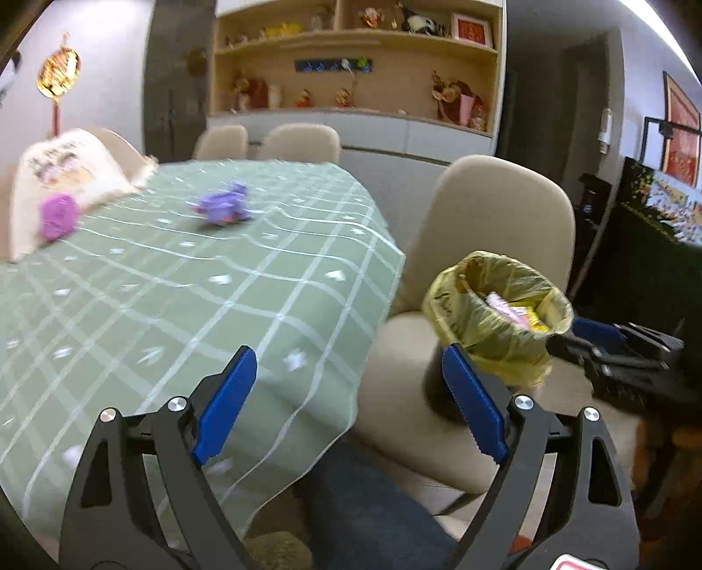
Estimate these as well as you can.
Input: How far away does pixel (352, 166) sit from the point where this was shot?
a: 89.4 cm
b: 43.4 cm
c: 62.3 cm
d: 128.3 cm
Output: d
Input: How far away does pixel (426, 261) sit from the point where this was shot?
a: 66.5 cm
b: 39.4 cm
Output: a
Input: How far away does pixel (572, 238) sit from the point where this was shot?
a: 26.5 cm
b: 47.1 cm
Output: b
